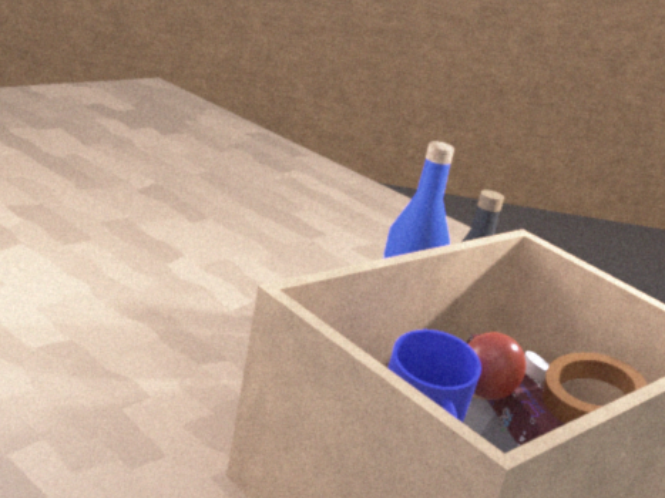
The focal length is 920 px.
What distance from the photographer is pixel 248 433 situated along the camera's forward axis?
88.7 cm

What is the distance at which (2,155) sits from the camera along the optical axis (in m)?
1.59

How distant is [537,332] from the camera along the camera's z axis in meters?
1.09

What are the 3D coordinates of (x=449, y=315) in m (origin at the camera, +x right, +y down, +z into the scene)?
(0.135, 0.076, 1.048)

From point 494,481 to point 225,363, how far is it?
52.7 cm

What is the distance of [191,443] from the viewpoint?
0.97 meters

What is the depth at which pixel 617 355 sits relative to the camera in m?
1.01

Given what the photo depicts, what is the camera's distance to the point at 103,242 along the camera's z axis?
1.36 meters

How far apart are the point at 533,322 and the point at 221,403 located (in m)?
0.38

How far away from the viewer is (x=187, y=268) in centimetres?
133.4

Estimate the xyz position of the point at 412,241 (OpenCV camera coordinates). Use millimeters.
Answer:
(94, -9, 1080)

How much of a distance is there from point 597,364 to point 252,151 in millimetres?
1066

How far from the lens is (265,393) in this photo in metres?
0.85

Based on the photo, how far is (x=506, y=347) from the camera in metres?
0.88

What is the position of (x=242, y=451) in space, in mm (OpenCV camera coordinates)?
(-88, 199, 899)
